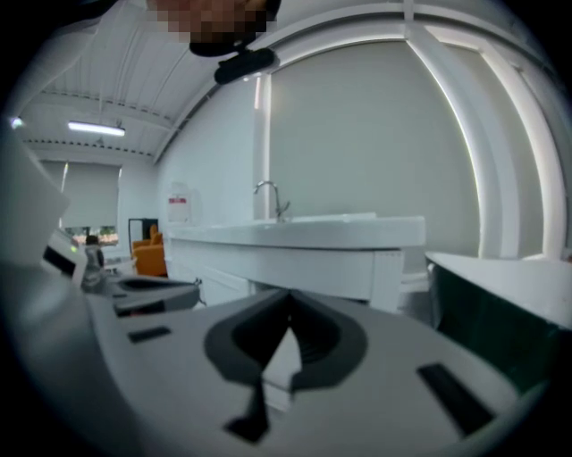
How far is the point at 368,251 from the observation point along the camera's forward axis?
20.4 cm

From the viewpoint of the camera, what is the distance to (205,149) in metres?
1.244

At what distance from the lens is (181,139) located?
1681mm

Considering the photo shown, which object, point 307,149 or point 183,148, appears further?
point 183,148

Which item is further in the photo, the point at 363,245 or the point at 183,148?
the point at 183,148

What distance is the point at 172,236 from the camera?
50.9 cm

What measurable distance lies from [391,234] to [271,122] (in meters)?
1.275

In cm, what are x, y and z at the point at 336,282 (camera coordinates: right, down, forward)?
(8.7, 10.3, 23.0)

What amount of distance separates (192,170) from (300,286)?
73.46 inches

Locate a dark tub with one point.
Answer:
[500, 311]

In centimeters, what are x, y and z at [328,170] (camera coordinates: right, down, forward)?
(25.1, -36.7, 81.2)

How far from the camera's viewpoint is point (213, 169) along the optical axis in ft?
3.790

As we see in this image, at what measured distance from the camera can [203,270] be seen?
1.444 feet

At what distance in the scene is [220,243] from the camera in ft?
1.242

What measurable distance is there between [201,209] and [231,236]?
125.0 centimetres

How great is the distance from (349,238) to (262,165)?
98.0 centimetres

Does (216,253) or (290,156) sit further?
(290,156)

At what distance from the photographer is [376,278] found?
195mm
